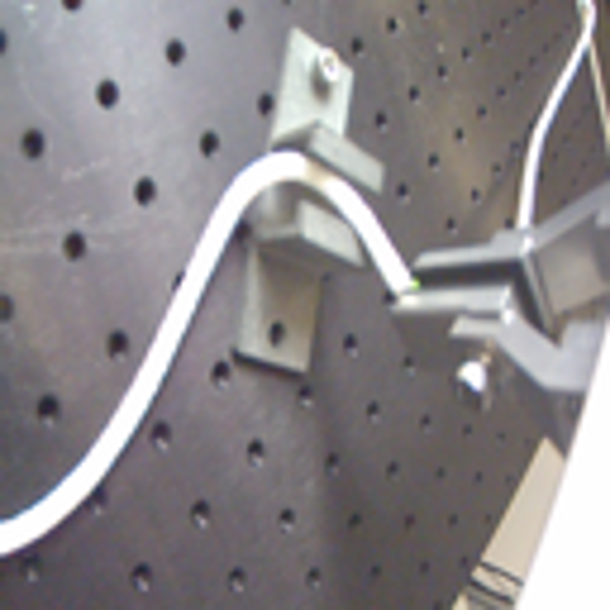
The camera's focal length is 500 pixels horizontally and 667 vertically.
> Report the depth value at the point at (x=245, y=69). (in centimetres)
Its depth is about 16.2 cm.
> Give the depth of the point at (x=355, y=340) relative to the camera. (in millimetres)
The camera is 197 mm from the point at (x=355, y=340).
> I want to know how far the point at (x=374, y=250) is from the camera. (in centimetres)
The point at (x=374, y=250) sits about 15.2 cm away.
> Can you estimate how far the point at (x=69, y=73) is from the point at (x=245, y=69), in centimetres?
They're about 6.0 cm apart.
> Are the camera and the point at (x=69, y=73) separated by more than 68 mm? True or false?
true
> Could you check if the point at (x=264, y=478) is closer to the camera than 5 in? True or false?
false
